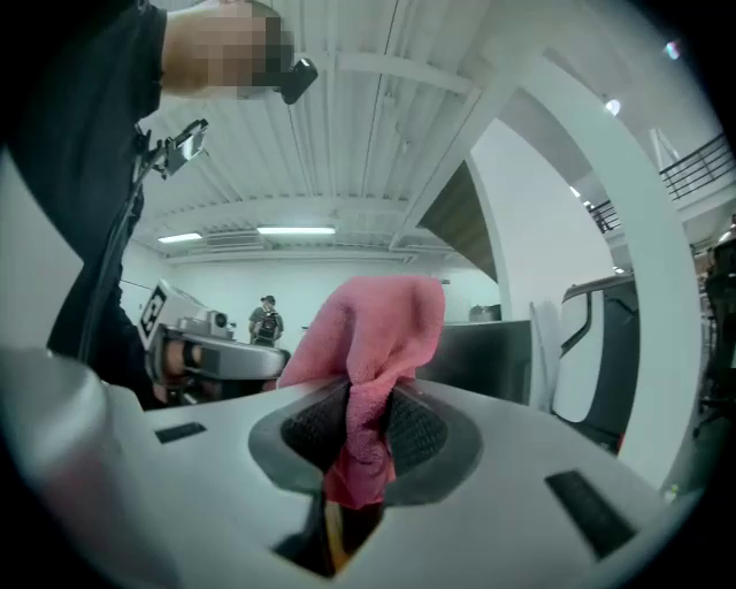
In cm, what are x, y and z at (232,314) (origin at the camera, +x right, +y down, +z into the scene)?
(-287.9, 53.0, 324.9)

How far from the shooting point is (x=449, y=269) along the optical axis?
4.088 m

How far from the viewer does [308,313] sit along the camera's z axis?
3556mm

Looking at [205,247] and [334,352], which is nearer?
[334,352]

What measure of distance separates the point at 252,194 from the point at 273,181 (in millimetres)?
466

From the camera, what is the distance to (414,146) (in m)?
1.455

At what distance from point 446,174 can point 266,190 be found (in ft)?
7.437

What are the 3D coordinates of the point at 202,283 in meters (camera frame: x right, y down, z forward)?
(-3.866, -0.163, 3.264)

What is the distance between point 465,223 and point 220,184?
3413 millimetres

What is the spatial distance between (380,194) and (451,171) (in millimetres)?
1051

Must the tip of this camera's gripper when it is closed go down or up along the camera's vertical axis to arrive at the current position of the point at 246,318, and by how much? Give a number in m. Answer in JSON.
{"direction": "down", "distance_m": 0.539}

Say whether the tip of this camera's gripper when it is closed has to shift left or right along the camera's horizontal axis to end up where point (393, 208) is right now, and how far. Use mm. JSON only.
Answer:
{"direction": "right", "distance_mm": 424}

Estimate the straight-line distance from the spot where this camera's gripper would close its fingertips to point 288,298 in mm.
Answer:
3801

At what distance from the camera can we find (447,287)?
4007 millimetres

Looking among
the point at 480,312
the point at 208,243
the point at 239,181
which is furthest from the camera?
the point at 208,243

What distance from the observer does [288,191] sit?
6.890ft

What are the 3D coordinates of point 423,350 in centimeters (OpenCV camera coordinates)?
(3.6, 3.7, 10.0)

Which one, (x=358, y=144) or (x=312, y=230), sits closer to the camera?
(x=358, y=144)

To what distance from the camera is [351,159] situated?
5.401ft

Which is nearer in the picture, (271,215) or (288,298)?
(271,215)

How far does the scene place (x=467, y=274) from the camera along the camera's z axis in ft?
13.484

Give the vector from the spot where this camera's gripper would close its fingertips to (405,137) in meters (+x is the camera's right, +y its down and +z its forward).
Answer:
(0.404, -1.551, 1.247)

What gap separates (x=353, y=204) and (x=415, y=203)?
0.852 metres

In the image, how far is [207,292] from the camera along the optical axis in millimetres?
3263

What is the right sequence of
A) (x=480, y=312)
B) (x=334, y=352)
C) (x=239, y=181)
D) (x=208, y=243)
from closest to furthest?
(x=334, y=352) → (x=239, y=181) → (x=480, y=312) → (x=208, y=243)

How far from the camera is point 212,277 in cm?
331.9

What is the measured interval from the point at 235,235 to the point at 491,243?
12.302 feet
